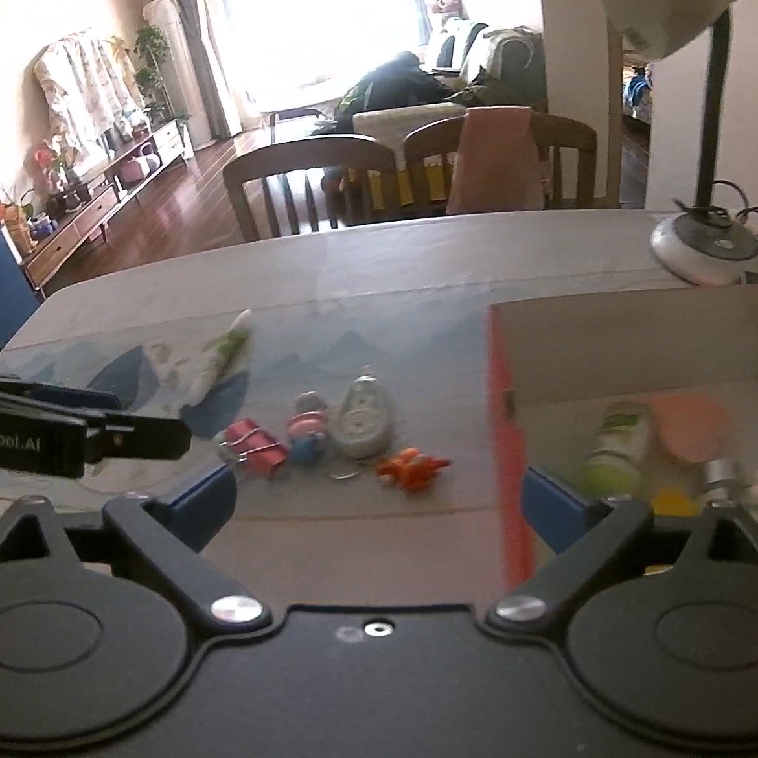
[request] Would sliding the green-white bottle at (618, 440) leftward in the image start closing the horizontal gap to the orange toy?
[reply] yes
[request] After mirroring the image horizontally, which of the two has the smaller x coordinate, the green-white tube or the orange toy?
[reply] the orange toy
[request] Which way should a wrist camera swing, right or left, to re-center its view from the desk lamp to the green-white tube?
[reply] left
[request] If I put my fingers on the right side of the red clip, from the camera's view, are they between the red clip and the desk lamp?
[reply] yes
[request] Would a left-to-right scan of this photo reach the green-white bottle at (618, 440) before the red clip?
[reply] no
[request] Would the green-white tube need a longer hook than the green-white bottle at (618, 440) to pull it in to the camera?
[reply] yes
